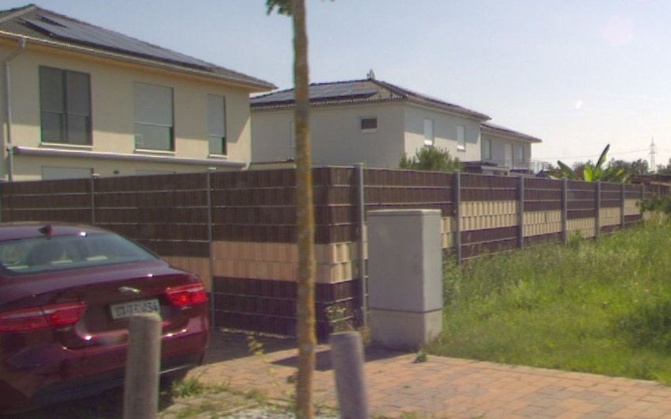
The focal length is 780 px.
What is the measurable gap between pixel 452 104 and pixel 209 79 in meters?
16.0

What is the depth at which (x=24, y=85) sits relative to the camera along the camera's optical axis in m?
23.7

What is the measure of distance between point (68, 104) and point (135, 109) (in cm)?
235

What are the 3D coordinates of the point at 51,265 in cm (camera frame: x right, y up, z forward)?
(-198, -39, 617)

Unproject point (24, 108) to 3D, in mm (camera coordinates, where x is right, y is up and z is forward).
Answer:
(-8267, 2666, 23697)

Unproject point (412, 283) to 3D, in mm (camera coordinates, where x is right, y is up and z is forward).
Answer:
(778, -710, 7797)

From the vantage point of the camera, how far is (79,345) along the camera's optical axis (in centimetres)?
576

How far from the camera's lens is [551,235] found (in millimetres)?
14486

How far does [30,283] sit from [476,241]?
23.1ft

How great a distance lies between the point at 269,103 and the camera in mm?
41032

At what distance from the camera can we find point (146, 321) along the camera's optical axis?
5.00 metres

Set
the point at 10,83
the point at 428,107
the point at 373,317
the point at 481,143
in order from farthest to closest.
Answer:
the point at 481,143, the point at 428,107, the point at 10,83, the point at 373,317

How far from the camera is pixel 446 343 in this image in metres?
7.79

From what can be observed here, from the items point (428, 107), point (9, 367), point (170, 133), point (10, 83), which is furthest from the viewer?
point (428, 107)

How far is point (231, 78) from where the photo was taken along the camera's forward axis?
95.7ft

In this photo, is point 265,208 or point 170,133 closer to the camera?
point 265,208

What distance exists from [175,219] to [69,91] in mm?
15884

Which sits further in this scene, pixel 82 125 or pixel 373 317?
pixel 82 125

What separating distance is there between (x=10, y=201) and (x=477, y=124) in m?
32.7

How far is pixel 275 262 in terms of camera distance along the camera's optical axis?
9.09 metres

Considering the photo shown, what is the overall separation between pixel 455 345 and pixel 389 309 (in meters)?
0.80

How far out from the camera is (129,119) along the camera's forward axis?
26624 mm

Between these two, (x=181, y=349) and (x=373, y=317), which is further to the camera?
(x=373, y=317)
